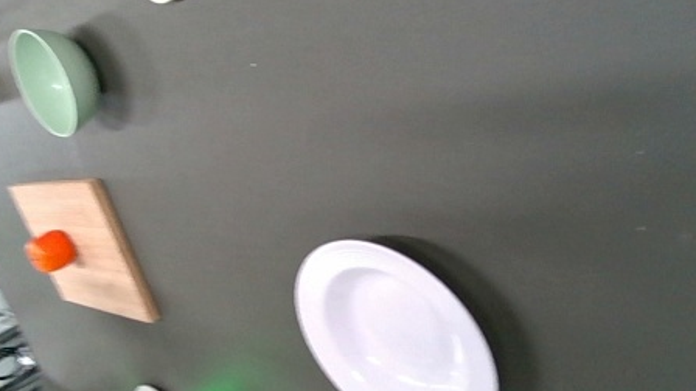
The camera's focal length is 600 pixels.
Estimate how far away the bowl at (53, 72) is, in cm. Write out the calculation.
Physical size ≈ 12.2 cm
Edges: (32, 30), (80, 127)
Size in the image = √((80 - 32)² + (127 - 30)²) = 108 px
Distance = focal length · physical size / size in the image = 600 · 12.2 / 108 = 67.8 cm
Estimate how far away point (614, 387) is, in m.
0.458
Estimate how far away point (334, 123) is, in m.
0.528
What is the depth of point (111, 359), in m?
1.170
